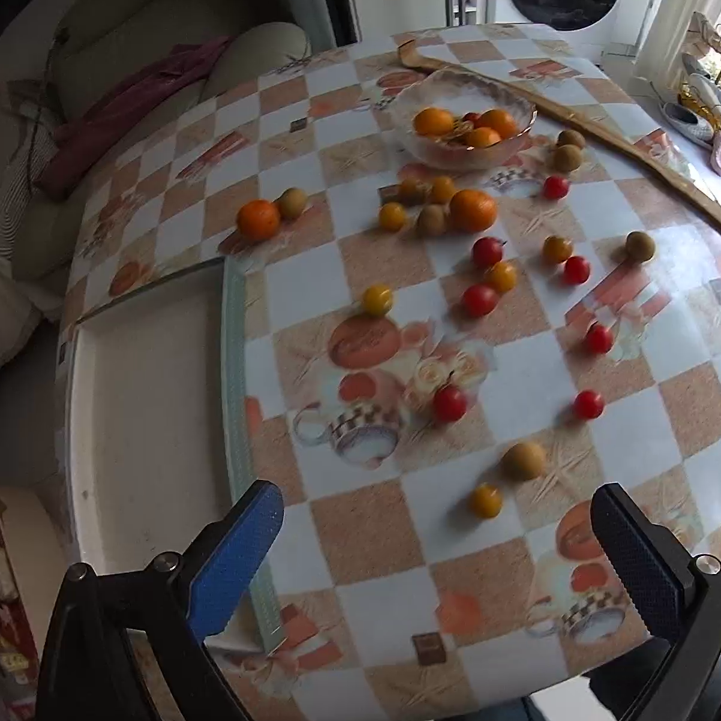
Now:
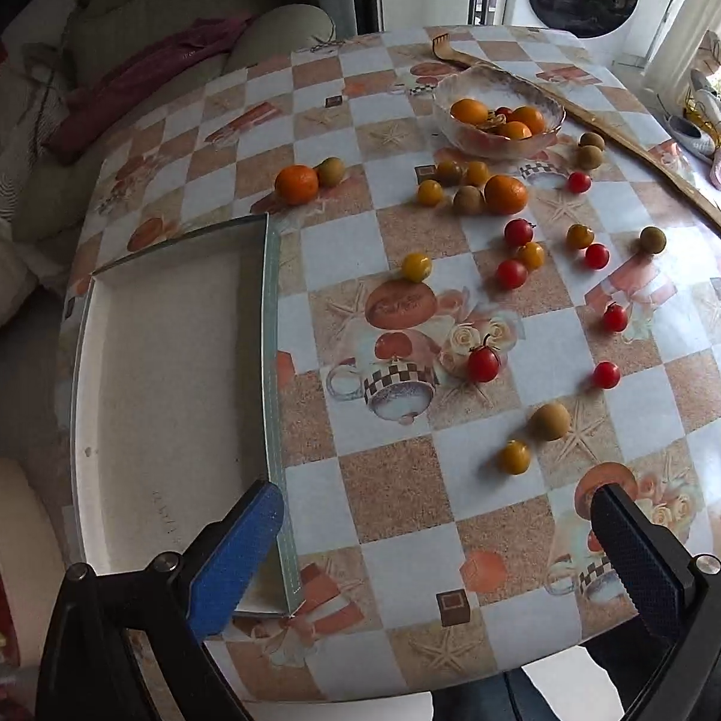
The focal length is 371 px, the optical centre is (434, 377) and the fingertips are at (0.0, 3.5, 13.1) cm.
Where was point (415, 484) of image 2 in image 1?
[386, 529]
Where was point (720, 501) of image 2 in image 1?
out of view
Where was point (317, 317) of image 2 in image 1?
[281, 359]
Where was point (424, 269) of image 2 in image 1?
[385, 303]
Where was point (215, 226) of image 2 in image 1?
[183, 271]
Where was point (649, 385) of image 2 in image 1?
[639, 410]
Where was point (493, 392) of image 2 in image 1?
[463, 430]
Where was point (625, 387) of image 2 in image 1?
[611, 415]
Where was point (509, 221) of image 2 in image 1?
[476, 240]
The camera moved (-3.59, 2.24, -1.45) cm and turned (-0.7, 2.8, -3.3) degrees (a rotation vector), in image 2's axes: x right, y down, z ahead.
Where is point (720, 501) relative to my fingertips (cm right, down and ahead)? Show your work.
In image 1: out of view, so can't triangulate
Depth ≈ 23.0 cm
Right of the camera ≈ 24.0 cm
Down from the camera ≈ 10.4 cm
From the fingertips = (right, down, depth) − fingertips = (24.0, 10.4, 23.0) − (0.0, 3.5, 13.1) = (24.0, 6.9, 9.9) cm
Would the fingertips close on that exact spot? no
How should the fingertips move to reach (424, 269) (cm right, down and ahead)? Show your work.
In image 1: (385, 303)
Lens distortion: small
With the camera's turn undone = (385, 303) rotated by (0.7, -2.8, 3.3) degrees = (371, 294)
Disparity in x = 371 − 424 = -53 px
Pixels from centre = 371 − 434 = -63 px
Depth = (focal length × move right − pixels from centre × move ahead) ÷ disparity = (371 × (-3.59) − (-63) × (-1.45)) ÷ (-53) = (-1331.89 − 91.35) ÷ (-53) = -1423.24 ÷ (-53) = 26.9 cm
Right of the camera ≈ -0.7 cm
Down from the camera ≈ -8.0 cm
From the fingertips = (right, down, depth) − fingertips = (-0.7, -8.0, 26.9) − (0.0, 3.5, 13.1) = (-0.7, -11.5, 13.8) cm
Would the fingertips close on that exact spot? no
